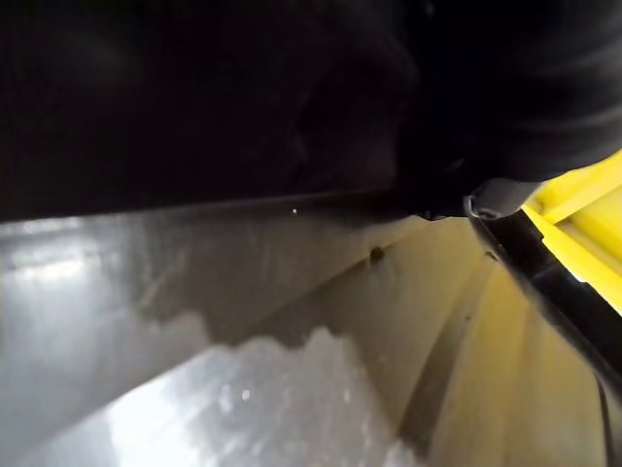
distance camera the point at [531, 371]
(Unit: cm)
10.8 centimeters, roughly.
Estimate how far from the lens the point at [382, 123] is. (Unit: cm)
It's roughly 6.4 centimeters from the lens.
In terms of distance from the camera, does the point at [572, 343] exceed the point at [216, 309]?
Yep.
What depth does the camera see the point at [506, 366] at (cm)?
The camera is 9.9 centimeters from the point at [506, 366].
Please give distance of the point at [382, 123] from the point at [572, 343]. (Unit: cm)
~8.8 centimeters
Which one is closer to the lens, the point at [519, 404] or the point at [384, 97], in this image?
The point at [384, 97] is nearer.
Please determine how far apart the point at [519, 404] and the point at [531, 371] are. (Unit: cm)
1.8 centimeters
